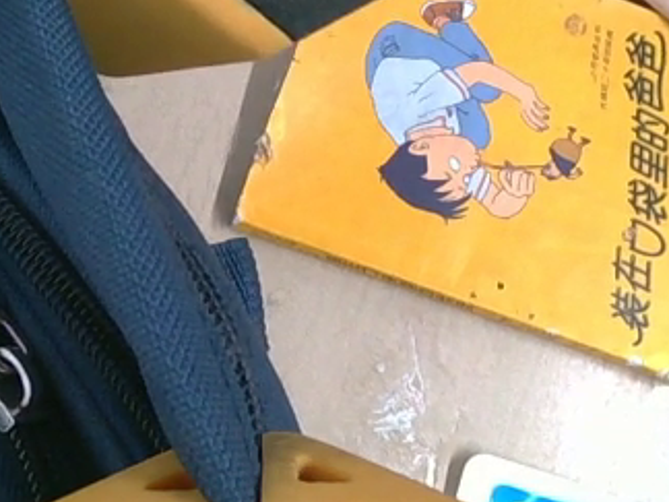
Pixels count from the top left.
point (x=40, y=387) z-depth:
10.4 cm
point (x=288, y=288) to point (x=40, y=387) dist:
21.1 cm
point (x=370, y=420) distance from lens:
30.8 cm
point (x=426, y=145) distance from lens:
32.0 cm
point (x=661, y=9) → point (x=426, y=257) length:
14.9 cm
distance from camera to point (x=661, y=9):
34.6 cm
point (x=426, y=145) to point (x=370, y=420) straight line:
10.7 cm
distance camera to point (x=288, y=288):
31.3 cm
